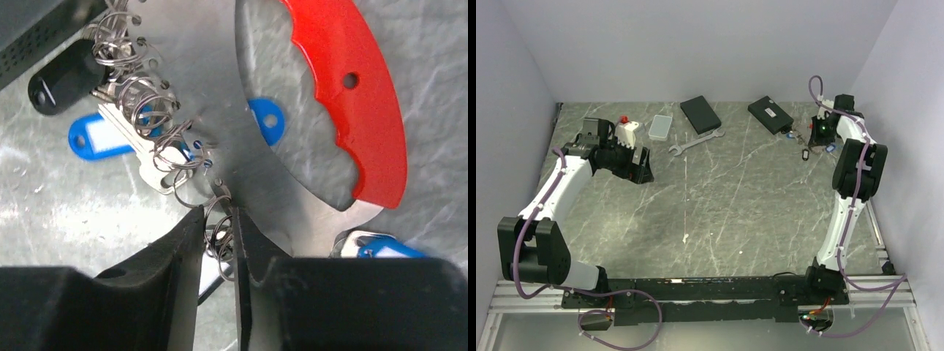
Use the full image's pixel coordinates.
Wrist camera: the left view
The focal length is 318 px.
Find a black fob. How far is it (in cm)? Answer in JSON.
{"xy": [64, 73], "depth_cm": 14.2}
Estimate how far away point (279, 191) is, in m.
0.147
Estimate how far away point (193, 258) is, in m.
0.102
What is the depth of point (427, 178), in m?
0.139
